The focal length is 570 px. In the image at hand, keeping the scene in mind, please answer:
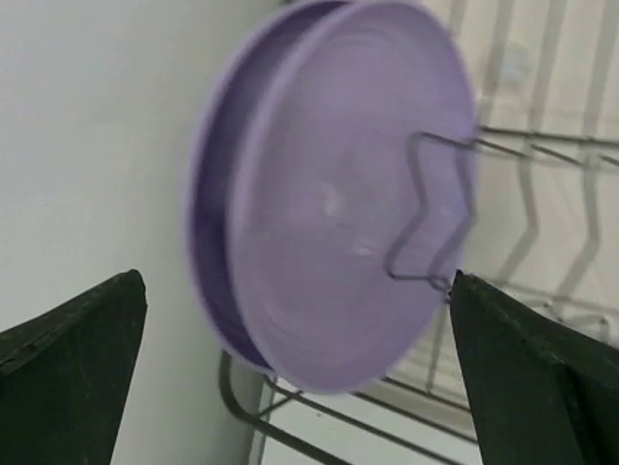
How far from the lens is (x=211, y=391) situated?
554 millimetres

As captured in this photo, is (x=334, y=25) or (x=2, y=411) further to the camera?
(x=334, y=25)

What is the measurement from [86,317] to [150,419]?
0.419 metres

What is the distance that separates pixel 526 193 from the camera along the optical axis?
366 mm

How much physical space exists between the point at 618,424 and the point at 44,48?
1.201 feet

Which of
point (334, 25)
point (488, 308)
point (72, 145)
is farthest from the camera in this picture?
point (72, 145)

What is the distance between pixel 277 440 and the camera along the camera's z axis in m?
0.484

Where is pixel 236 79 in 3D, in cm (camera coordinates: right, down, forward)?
(-2.8, -5.9, 21.9)

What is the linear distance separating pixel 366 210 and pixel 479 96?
0.475ft

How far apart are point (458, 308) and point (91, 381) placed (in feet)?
0.279

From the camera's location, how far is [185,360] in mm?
513

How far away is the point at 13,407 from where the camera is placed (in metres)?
0.088

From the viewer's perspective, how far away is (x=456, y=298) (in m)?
0.142

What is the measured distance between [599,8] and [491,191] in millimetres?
132

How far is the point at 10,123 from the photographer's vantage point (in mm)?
339

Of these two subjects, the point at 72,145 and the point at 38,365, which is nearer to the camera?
the point at 38,365

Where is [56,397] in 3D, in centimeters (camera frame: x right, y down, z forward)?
(-4.5, 2.9, 10.2)

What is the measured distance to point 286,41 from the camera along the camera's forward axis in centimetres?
22.1

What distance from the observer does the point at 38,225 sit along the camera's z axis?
14.58 inches

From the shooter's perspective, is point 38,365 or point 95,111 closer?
point 38,365

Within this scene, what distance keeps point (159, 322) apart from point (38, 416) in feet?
1.290

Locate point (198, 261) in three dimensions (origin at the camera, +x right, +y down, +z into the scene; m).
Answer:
(-0.045, 0.012, 0.236)

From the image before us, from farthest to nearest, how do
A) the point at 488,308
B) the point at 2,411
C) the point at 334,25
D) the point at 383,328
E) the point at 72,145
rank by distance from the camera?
the point at 72,145 → the point at 383,328 → the point at 334,25 → the point at 488,308 → the point at 2,411
